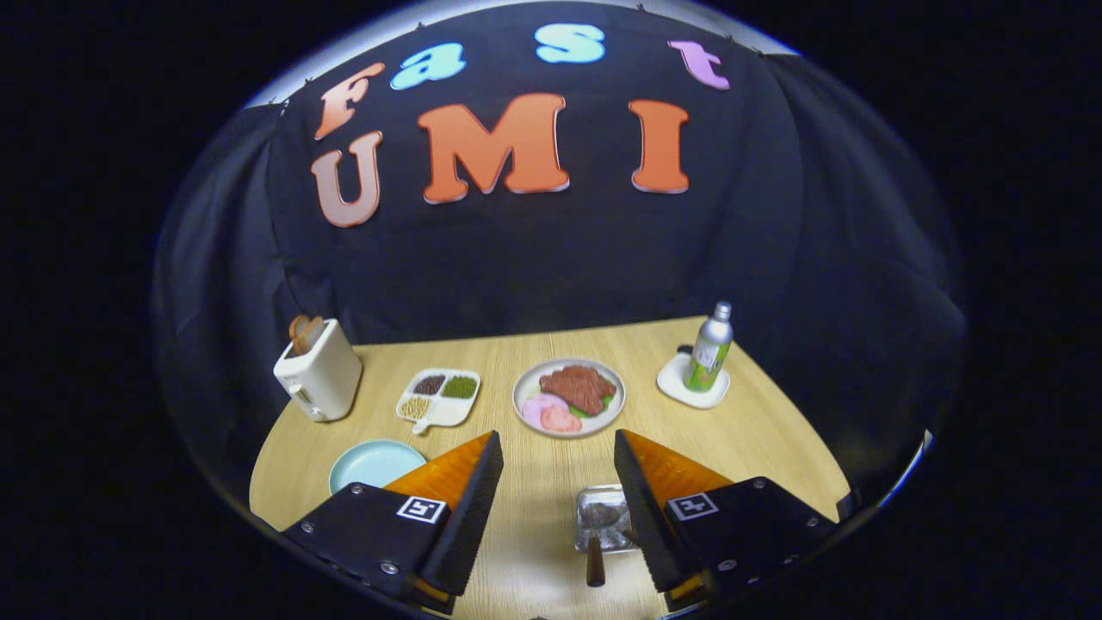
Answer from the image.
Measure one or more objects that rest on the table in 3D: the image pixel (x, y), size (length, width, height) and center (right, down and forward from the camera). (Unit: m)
white divided dish: [444, 412]; [0.171, 0.111, 0.018]; [-0.208, 0.216, 0.490] m

